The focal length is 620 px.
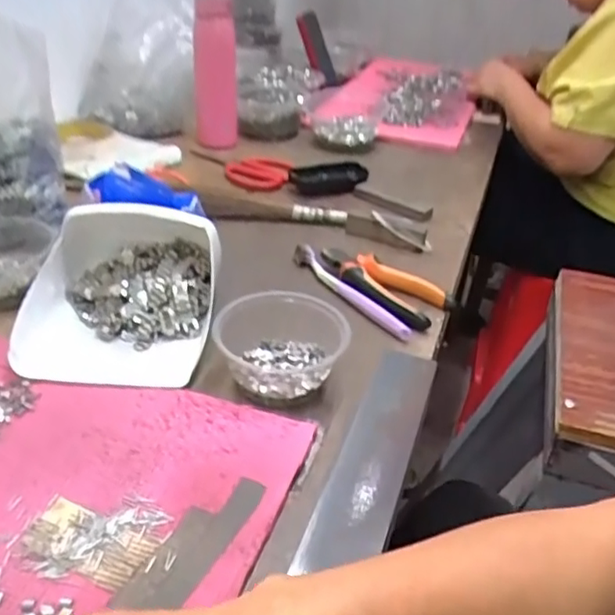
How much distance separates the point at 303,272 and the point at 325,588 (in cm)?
42.3

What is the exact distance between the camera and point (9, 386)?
0.478 meters

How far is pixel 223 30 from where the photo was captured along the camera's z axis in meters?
0.861

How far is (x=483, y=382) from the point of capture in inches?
51.75

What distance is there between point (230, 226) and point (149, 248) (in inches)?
6.94

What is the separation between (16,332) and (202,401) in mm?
165

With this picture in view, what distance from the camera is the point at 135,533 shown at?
0.380 m

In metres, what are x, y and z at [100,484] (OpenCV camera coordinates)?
(-0.136, 0.116, 0.409)

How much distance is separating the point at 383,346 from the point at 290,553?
0.745ft

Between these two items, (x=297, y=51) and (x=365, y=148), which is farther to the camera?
(x=297, y=51)

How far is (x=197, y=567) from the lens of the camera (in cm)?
36.4

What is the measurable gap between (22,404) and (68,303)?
0.414 feet

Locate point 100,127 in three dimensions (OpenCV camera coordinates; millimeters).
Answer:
(-305, -266, 918)

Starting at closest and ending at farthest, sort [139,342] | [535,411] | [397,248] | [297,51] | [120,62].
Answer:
[139,342], [397,248], [535,411], [120,62], [297,51]

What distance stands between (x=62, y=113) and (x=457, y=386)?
1.094 metres

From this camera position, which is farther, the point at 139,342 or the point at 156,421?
the point at 139,342

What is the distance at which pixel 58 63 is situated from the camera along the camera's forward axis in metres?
0.936

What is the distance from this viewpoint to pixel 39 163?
25.79 inches

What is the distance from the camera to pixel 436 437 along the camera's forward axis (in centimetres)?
147.2

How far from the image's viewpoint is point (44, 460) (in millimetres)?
425

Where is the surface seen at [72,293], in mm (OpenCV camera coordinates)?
(-215, -13, 568)

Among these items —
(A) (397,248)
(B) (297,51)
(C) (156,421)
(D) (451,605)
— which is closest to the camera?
(D) (451,605)

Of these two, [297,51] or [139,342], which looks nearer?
[139,342]
